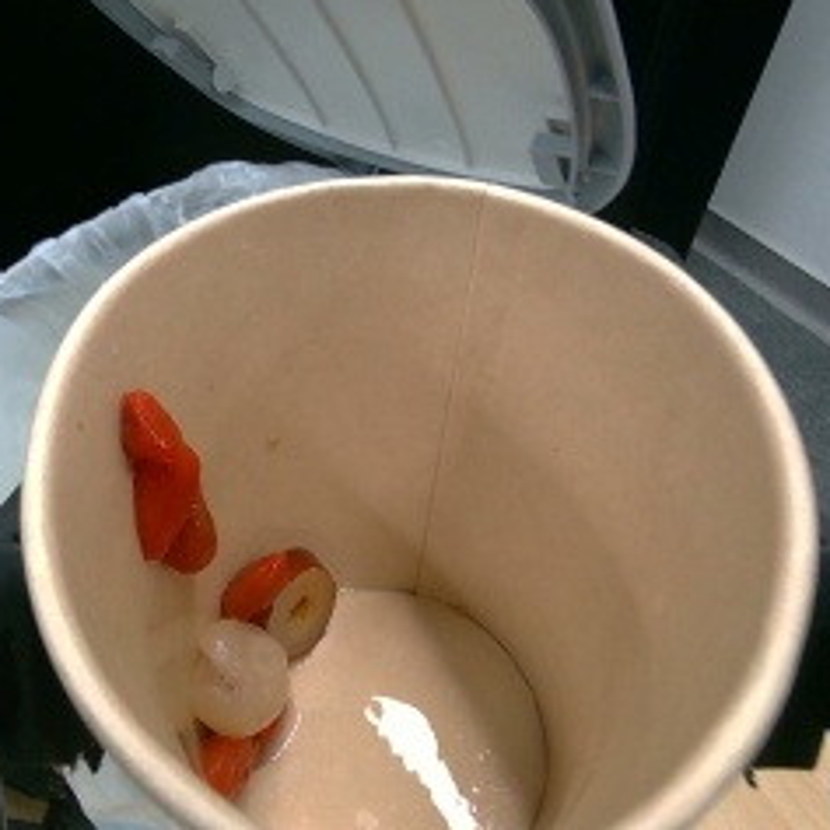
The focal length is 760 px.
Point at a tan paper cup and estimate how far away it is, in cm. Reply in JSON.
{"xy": [474, 400], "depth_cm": 13.0}
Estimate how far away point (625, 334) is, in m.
0.09
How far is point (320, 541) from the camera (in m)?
0.16
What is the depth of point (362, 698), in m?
0.15
